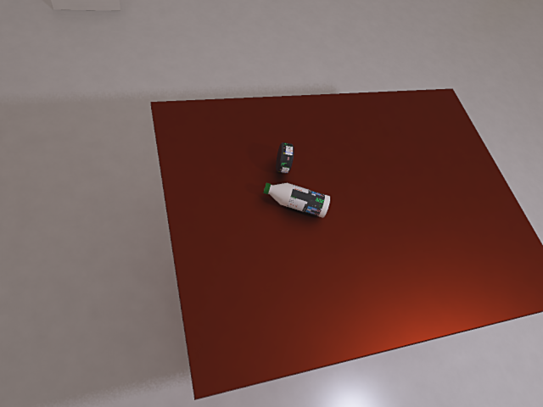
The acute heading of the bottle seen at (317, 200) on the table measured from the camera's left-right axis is 13°.
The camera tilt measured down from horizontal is 58°.
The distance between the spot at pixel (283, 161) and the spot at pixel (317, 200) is 14.4 centimeters.
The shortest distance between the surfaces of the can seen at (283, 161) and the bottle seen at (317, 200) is 4.0 centimeters.
